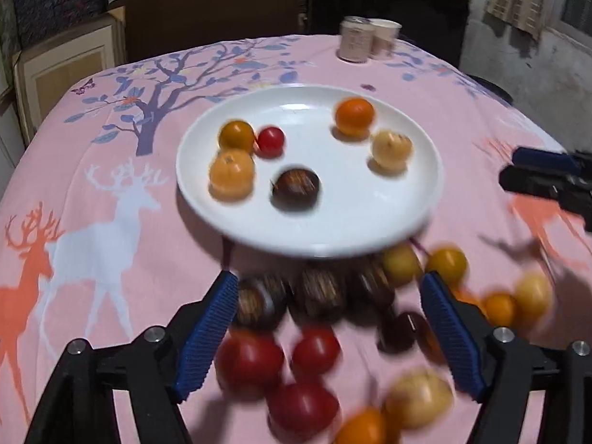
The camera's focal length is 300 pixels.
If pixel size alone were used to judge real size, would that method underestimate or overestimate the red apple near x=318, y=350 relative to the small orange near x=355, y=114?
Overestimate
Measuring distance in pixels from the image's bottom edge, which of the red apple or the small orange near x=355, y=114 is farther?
The small orange
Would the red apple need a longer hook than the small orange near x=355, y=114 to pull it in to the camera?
No
